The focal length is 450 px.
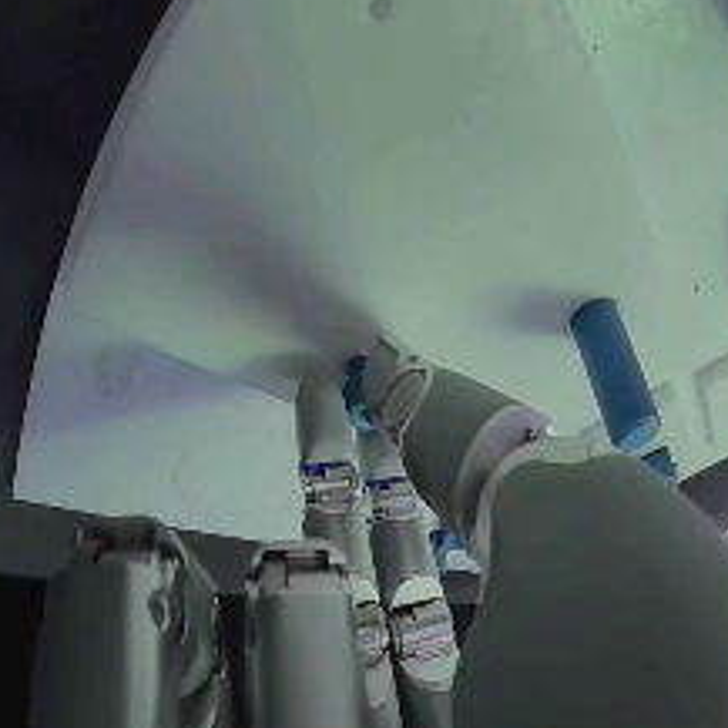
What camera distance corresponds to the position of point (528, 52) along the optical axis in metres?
0.085

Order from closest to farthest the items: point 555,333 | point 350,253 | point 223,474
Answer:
point 350,253 < point 555,333 < point 223,474

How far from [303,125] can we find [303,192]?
0.013 meters

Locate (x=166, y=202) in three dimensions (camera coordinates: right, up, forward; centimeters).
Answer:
(-4.3, 2.9, 9.6)

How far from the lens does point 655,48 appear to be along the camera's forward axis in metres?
0.086

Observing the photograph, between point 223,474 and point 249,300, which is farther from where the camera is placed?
point 223,474

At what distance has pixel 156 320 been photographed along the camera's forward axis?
116 mm

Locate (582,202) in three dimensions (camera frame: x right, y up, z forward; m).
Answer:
(0.053, 0.036, 0.107)

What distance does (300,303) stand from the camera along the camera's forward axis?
12.1 centimetres

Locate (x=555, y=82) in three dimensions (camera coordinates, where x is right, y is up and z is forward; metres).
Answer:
(0.037, 0.051, 0.088)

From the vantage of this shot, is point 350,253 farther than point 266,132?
Yes

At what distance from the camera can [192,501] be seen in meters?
0.203

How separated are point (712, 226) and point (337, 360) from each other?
0.417 ft

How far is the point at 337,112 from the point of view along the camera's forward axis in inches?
3.53

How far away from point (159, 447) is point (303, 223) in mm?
103

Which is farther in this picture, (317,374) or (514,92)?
(317,374)

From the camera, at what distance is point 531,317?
13.4cm

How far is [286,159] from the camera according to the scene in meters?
0.095

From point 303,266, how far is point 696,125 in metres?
0.106

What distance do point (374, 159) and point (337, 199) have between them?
1.1 centimetres

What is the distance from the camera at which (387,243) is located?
0.113 metres

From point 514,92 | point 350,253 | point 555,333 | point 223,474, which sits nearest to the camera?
point 514,92
